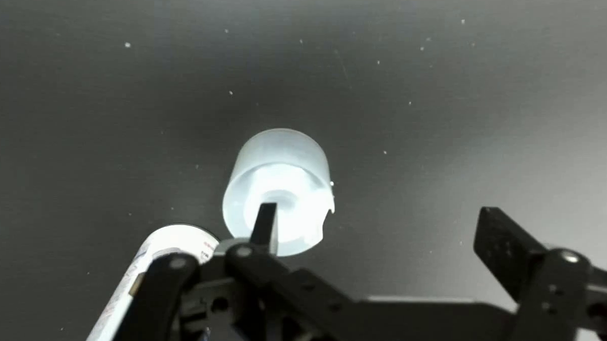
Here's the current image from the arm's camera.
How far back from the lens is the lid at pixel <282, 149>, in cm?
approx. 20.3 cm
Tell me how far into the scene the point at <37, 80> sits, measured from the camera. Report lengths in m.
approx. 0.212 m
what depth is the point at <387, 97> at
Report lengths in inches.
approx. 8.7 in
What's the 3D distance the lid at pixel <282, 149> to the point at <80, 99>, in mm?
approx. 122 mm
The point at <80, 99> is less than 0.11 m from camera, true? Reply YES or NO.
NO
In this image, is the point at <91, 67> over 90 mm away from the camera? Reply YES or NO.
YES
